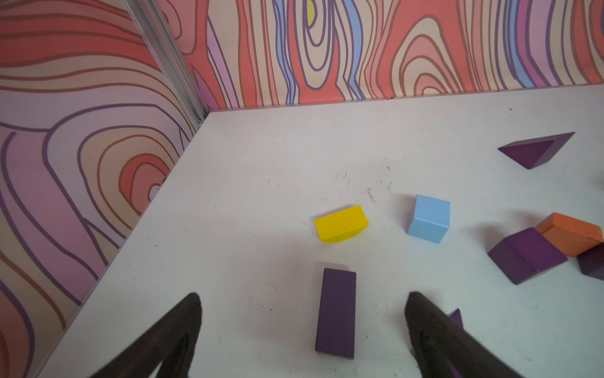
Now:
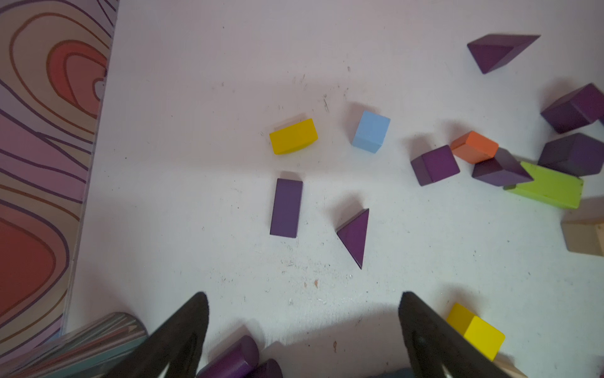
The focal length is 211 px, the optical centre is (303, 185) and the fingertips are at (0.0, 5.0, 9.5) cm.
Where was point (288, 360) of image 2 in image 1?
out of view
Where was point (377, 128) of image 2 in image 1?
[437, 210]
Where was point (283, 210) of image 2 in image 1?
[333, 314]
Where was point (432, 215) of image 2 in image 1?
[555, 329]
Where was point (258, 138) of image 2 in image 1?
[300, 227]
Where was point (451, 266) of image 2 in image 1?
out of view
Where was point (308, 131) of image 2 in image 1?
[358, 217]
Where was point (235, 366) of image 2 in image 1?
out of view
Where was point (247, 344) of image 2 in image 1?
out of view
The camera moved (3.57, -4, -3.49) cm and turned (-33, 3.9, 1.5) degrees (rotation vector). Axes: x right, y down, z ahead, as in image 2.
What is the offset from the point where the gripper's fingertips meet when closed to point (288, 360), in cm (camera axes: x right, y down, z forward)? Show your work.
Same point in image 1: out of view, so can't triangulate
Depth ≈ 23.1 cm
Right of the camera ≈ -1.6 cm
Down from the camera ≈ 17.9 cm
From the fingertips = (right, down, depth) − fingertips = (-1.6, 17.9, 23.1) − (0.0, 5.0, 9.5) = (-1.6, 12.9, 13.6) cm
Between the fingers? no
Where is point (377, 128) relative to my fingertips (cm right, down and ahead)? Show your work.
Same point in image 1: (437, 210)
Lens distortion: small
Corrected for the turn = (437, 210) rotated by (33, -3.9, -1.5) degrees = (430, 79)
Disparity in x = 430 − 377 = 53 px
Pixels from centre = 430 − 303 = 127 px
Depth = (focal length × move right − pixels from centre × move ahead) / disparity = (211 × 3.57 − 127 × (-3.49)) / 53 = (753.27 − (-443.23)) / 53 = 1196.5 / 53 = 22.6 cm
Right of the camera ≈ 7.9 cm
Down from the camera ≈ -5.7 cm
From the fingertips = (right, down, depth) − fingertips = (7.9, -5.7, 22.6) − (0.0, 5.0, 9.5) = (7.9, -10.7, 13.1) cm
Between the fingers? no
